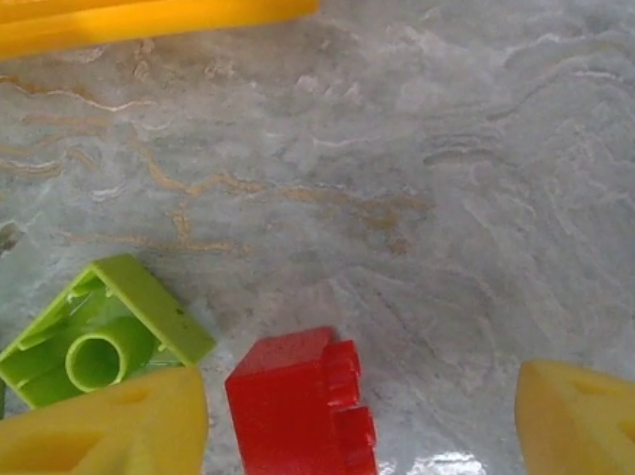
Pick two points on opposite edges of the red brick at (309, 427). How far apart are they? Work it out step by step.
True size ~ 2.9 cm
Endpoints: (239, 444), (371, 414)
Apparent size = sqrt((371 - 239)**2 + (444 - 414)**2) = 135 px
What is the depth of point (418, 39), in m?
0.14
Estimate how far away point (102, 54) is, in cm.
14.5
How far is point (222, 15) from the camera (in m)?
0.11
